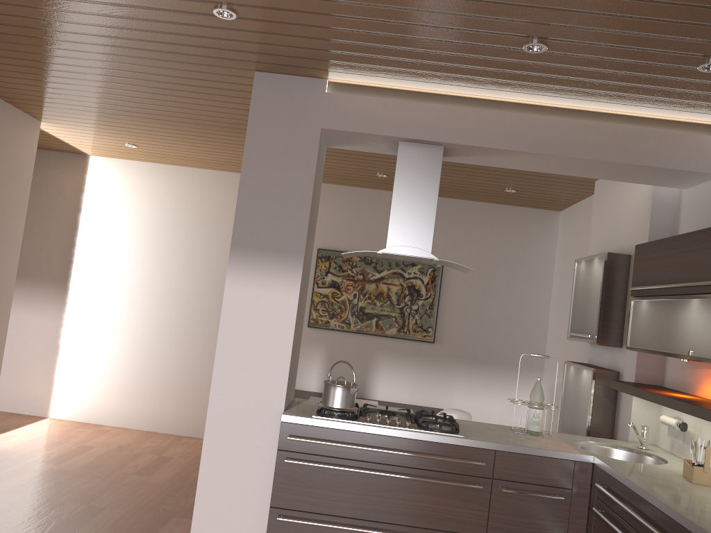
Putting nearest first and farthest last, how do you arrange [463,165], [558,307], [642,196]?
1. [642,196]
2. [463,165]
3. [558,307]

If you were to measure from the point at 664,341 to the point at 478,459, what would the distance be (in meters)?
1.09

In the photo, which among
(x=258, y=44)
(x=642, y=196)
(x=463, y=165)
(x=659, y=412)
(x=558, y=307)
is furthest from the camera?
(x=558, y=307)

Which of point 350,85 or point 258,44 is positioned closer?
point 258,44

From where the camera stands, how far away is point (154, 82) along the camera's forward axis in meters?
3.77

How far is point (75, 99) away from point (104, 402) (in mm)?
3193

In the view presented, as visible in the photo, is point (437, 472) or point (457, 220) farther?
point (457, 220)

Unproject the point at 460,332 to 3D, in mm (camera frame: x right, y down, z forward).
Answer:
(1049, 661, 6142)

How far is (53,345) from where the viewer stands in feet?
20.5

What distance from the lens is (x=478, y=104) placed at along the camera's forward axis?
334 centimetres

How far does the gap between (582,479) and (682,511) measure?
0.85m

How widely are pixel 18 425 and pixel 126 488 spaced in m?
2.03

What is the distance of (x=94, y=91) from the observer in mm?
4116

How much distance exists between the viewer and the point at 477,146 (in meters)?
3.29

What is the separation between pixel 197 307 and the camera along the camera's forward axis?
6.23m

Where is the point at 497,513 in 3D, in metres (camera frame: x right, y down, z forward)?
(0.71, 1.24, 3.09)

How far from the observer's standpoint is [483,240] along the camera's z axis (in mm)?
6198

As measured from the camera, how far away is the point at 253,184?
130 inches

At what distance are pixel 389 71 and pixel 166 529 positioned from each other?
9.83ft

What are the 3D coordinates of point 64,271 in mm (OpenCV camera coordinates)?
(-2971, 53, 6295)

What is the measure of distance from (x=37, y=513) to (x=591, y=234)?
427cm

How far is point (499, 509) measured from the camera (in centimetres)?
309
